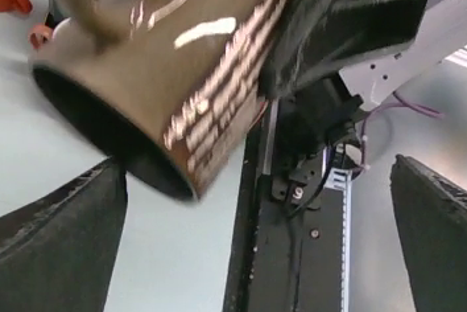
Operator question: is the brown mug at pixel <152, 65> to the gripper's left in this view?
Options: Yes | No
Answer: Yes
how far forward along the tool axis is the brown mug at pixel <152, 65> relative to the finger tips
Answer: 0.012 metres.
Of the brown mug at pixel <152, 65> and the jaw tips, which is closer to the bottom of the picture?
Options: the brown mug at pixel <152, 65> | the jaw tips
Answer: the jaw tips
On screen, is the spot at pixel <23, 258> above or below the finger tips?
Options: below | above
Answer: below
